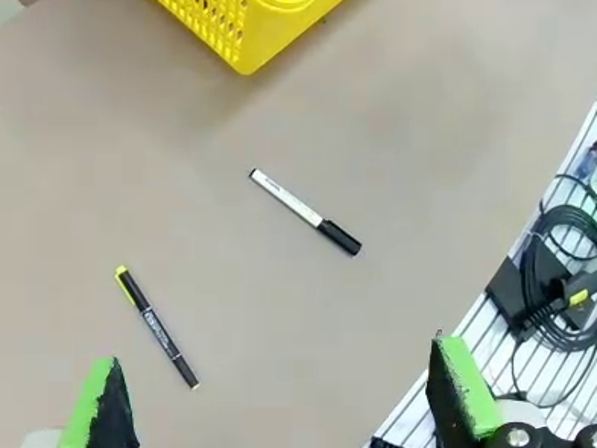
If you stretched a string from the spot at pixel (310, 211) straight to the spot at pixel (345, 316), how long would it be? 11.3 cm
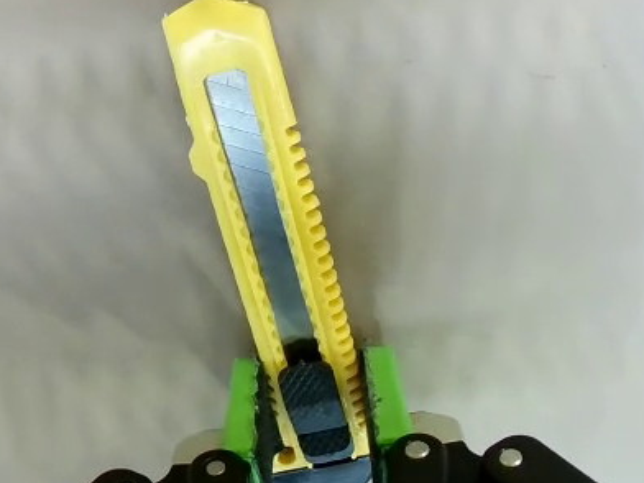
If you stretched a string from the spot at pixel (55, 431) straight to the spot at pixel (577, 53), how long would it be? 18.0 cm
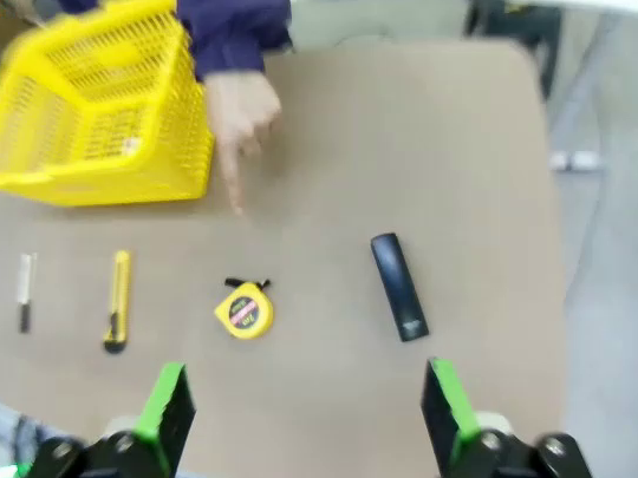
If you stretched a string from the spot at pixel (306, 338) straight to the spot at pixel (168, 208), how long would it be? 27.0 cm
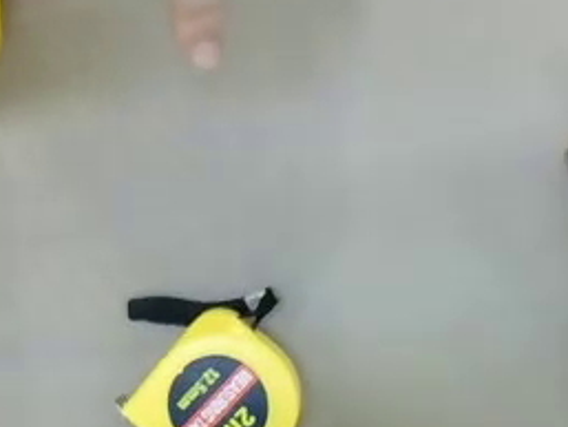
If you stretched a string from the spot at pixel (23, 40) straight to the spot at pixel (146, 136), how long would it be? 7.2 cm
